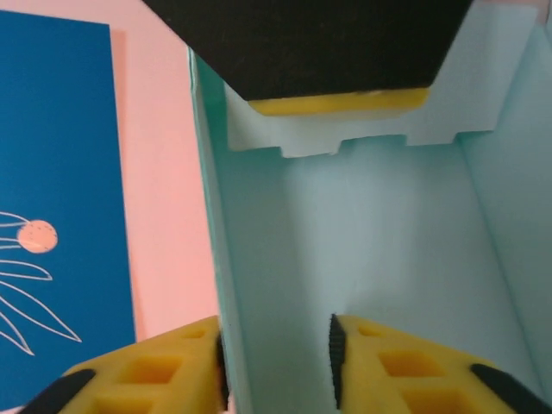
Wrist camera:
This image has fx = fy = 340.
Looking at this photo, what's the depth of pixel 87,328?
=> Maybe 39.4 centimeters.
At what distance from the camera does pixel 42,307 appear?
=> It's 37.3 centimeters away.
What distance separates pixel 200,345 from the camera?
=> About 7.4 centimeters.
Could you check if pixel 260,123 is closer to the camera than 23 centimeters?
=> yes
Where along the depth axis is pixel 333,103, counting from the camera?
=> Depth: 6.8 centimeters.
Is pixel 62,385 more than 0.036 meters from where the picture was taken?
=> yes
